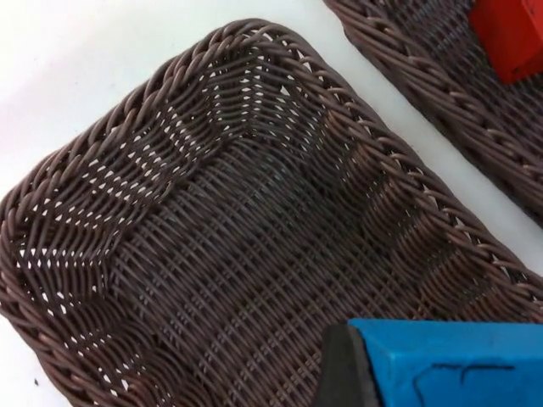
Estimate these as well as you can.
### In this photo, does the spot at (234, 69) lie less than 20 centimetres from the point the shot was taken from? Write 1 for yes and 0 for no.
0

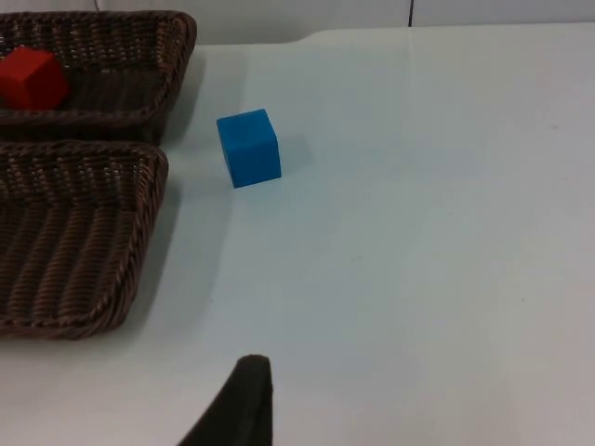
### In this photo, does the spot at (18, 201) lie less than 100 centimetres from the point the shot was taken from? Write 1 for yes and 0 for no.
1

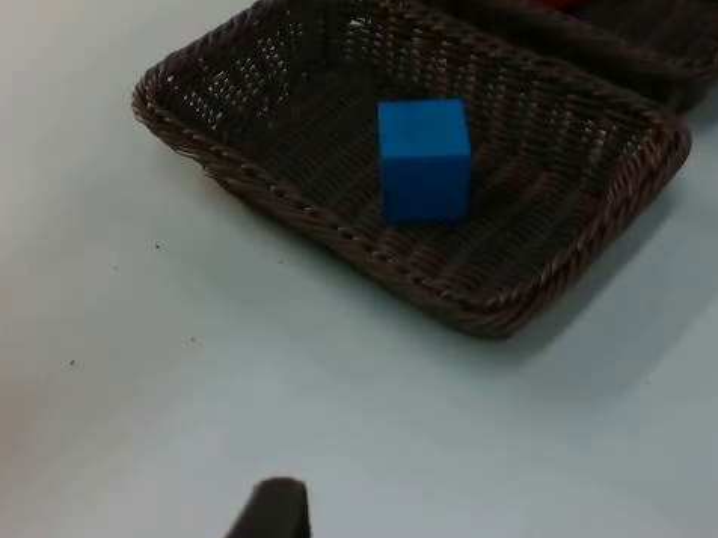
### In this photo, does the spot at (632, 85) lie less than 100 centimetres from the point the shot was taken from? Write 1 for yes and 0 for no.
1

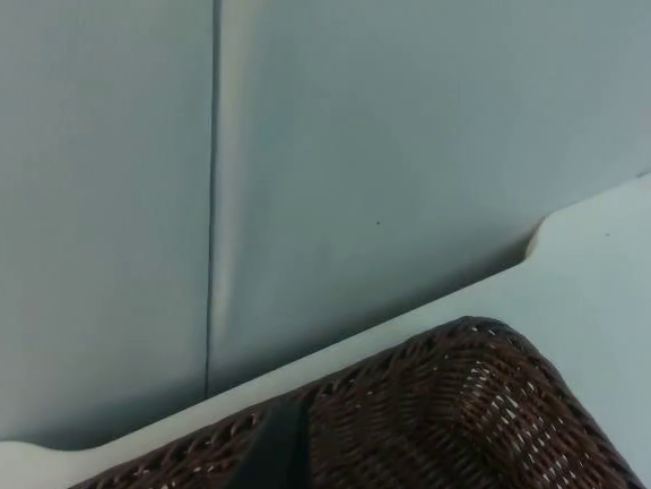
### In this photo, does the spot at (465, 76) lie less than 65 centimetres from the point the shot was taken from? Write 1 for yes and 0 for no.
1

